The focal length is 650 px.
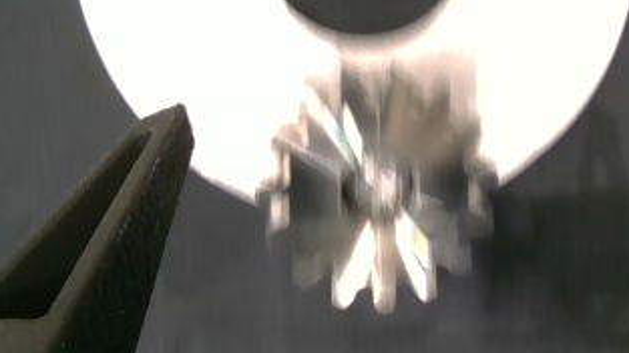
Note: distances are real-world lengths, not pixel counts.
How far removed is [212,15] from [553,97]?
0.289ft

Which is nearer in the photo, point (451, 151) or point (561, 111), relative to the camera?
point (451, 151)

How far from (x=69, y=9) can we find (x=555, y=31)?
0.121 metres

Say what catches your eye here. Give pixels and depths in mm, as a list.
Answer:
- white round plate (563, 31): 159 mm

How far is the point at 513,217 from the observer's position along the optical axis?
0.578ft

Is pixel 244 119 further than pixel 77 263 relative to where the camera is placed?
Yes

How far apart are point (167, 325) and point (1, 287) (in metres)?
0.101

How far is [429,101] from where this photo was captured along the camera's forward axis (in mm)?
115

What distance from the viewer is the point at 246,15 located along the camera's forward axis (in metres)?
0.158

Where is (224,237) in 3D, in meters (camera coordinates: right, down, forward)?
(-0.023, 0.016, 0.178)

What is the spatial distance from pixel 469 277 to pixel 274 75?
0.255ft

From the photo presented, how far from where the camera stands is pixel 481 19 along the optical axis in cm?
15.8

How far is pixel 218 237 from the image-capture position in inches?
6.99

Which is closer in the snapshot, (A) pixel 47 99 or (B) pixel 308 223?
(B) pixel 308 223

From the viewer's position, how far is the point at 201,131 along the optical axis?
0.164m

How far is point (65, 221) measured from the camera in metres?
0.096

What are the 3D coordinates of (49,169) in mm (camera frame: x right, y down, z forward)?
(-67, -2, 173)

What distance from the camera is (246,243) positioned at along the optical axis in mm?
178
